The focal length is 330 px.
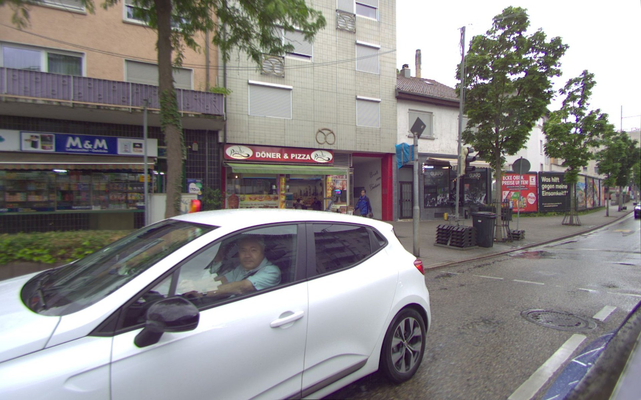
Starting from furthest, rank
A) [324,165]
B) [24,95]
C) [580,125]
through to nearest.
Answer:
[580,125]
[324,165]
[24,95]

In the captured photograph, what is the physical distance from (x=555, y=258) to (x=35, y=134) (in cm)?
1655

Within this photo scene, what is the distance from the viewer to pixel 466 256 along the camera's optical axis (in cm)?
856

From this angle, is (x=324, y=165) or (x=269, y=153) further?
(x=324, y=165)

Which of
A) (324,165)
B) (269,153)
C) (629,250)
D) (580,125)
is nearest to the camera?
(629,250)

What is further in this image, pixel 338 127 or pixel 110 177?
pixel 338 127

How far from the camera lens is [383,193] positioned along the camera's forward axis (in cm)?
1876

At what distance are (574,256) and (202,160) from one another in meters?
13.1

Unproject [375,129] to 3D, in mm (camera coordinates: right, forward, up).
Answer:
(3102, 17464, 3371)

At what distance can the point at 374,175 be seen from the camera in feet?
65.0

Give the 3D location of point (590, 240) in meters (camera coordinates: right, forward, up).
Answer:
(10.06, 12.18, -1.56)

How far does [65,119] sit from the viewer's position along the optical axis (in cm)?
1205

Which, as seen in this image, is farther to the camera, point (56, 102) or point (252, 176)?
point (252, 176)

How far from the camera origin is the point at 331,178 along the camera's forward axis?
55.0ft

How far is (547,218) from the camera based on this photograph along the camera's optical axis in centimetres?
2029

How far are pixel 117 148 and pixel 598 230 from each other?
21.0 m

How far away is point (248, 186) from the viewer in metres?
19.8

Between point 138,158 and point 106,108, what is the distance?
2.11 meters

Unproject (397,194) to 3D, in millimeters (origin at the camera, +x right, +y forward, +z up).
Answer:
(4514, 18312, 105)

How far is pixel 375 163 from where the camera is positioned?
1980 cm

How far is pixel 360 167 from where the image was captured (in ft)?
69.7

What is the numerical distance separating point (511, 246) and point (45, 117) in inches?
643

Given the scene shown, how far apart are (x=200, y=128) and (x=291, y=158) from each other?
13.8 ft
